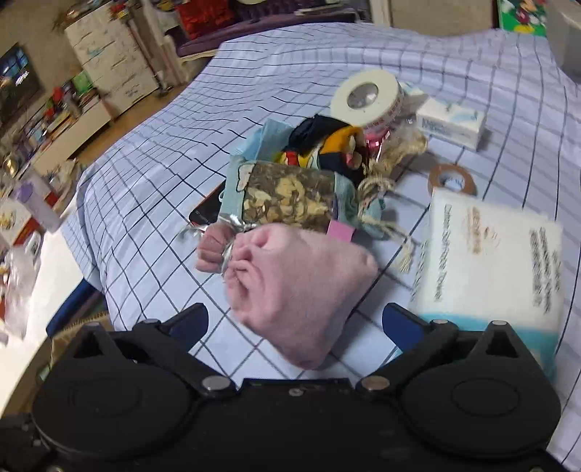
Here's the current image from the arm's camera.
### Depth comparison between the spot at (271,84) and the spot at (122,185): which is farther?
the spot at (271,84)

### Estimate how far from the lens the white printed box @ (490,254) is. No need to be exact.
around 117 millimetres

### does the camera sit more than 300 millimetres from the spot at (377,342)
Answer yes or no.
no

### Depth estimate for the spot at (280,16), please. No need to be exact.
around 1275 millimetres

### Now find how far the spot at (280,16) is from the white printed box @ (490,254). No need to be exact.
around 1844 millimetres

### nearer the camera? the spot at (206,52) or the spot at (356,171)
the spot at (356,171)

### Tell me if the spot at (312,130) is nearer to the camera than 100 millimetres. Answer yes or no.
no

